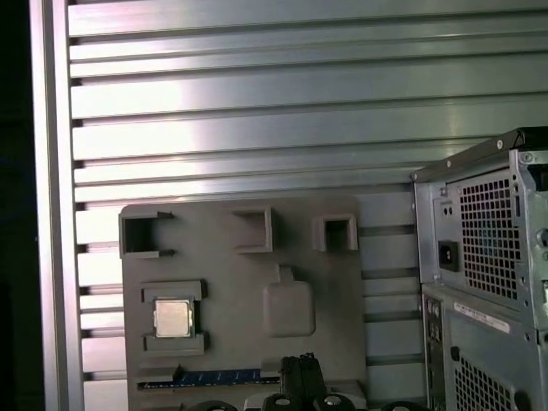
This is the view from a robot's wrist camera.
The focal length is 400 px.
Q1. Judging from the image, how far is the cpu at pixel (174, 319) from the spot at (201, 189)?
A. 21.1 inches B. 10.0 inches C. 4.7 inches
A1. C. 4.7 inches

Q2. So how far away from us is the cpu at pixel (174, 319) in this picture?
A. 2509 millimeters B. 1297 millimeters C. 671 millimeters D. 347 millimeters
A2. D. 347 millimeters

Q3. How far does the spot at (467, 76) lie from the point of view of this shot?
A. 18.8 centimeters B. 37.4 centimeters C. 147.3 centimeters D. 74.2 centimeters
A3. B. 37.4 centimeters

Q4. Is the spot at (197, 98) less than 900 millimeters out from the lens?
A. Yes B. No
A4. A. Yes

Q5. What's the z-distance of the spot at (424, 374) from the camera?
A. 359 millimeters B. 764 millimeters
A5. A. 359 millimeters

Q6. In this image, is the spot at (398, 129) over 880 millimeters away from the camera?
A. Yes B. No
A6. B. No

